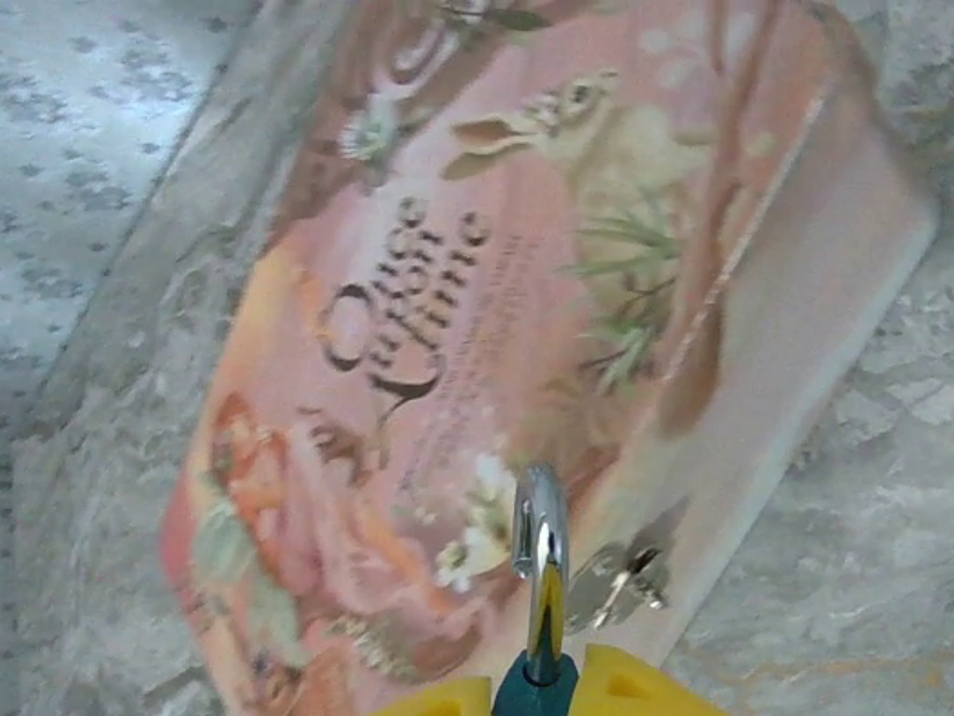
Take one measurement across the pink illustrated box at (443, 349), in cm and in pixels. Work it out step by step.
Actual size ≈ 19.4 cm
Endpoints: (252, 277), (778, 477)
Size in the image = √((778 − 252)² + (477 − 277)²) = 563 px
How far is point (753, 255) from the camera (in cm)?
13.9
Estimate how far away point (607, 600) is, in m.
0.165
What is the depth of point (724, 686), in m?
0.212
